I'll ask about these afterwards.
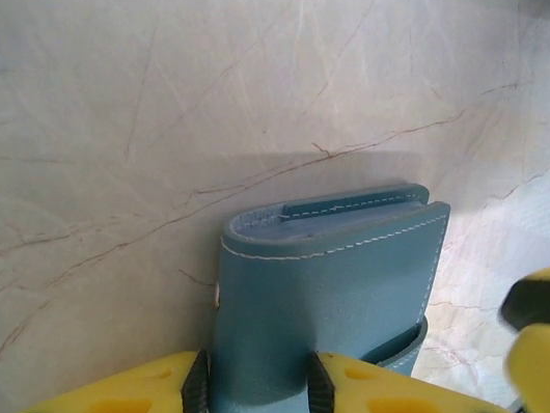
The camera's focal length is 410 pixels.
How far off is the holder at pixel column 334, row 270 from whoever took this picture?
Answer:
3.4 in
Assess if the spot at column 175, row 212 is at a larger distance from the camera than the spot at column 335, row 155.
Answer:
no
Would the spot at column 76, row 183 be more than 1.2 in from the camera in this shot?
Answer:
yes
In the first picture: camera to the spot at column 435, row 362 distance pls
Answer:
8.0 in
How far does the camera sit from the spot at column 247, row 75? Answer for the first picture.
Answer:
3.1 in
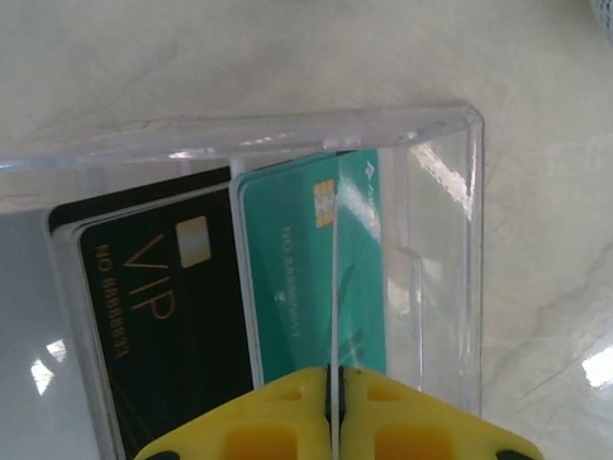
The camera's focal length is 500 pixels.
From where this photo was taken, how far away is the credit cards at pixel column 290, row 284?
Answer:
4.4 in
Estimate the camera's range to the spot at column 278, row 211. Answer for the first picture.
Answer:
3.7 in
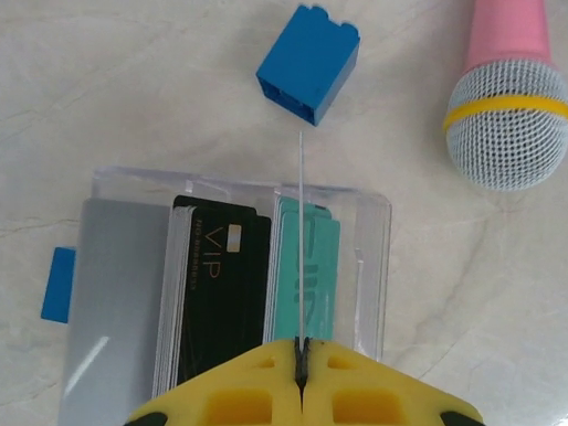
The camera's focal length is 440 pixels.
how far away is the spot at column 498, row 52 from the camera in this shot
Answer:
6.9 in
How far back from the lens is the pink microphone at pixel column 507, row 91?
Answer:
6.5 in
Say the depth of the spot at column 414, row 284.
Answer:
8.3 in
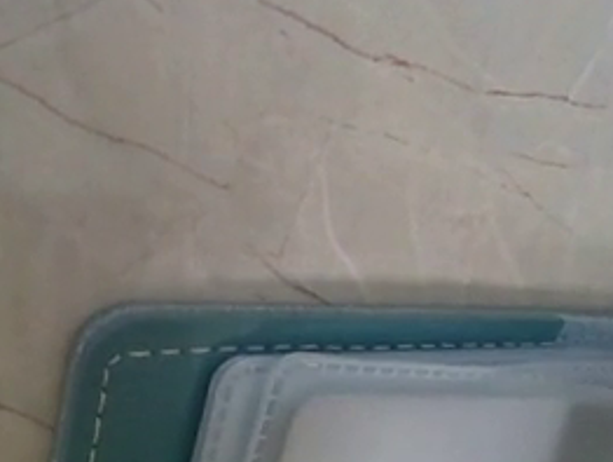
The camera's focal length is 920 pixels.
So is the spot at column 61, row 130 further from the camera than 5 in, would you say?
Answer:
no
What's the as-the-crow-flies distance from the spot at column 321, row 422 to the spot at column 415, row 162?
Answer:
1.0 in
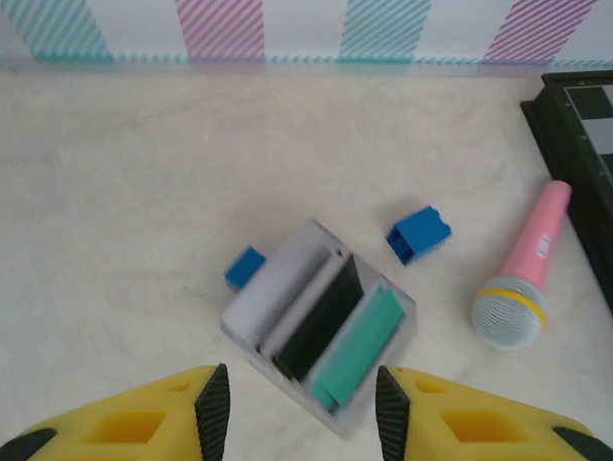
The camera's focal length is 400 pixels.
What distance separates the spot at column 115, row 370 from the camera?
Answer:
11.9 in
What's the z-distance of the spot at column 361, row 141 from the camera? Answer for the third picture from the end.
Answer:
8.5 in
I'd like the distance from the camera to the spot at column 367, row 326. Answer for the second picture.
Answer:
5.5 in
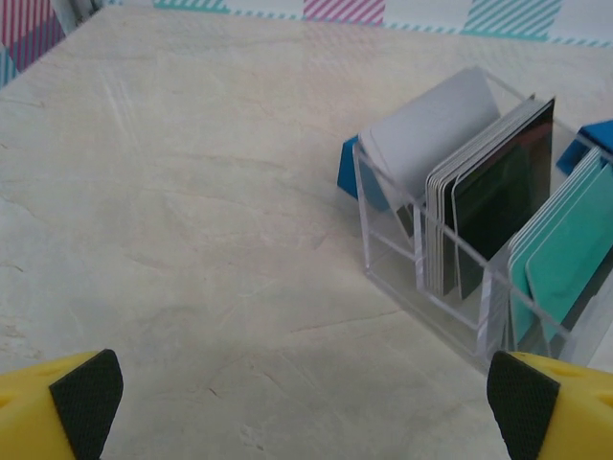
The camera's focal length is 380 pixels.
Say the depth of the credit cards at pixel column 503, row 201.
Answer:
6.2 in
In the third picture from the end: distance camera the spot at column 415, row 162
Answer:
3.6 in
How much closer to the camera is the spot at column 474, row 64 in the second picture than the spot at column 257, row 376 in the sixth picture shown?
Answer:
1.0 in
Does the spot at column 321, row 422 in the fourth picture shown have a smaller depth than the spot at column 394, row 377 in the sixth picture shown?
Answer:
yes
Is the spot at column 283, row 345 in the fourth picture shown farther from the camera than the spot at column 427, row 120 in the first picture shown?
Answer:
no
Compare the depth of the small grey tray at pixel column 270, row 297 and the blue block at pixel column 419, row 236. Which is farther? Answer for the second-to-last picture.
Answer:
the blue block
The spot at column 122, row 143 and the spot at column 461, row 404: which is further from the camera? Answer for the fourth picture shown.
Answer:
the spot at column 461, row 404
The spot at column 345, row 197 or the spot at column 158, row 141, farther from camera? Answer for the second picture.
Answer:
the spot at column 158, row 141
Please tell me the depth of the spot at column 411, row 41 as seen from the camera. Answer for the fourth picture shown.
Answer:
3.4 in
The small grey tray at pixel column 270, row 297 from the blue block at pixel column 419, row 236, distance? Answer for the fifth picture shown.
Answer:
5.5 in
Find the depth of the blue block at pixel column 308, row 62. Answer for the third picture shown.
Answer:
7.4 in
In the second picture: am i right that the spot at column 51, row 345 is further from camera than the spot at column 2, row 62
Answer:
no
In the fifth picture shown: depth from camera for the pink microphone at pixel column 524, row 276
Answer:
12.3 in
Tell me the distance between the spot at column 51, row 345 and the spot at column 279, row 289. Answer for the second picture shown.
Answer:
2.2 in
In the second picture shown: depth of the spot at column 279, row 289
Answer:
4.3 in
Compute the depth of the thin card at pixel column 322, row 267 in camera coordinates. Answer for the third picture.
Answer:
7.5 in
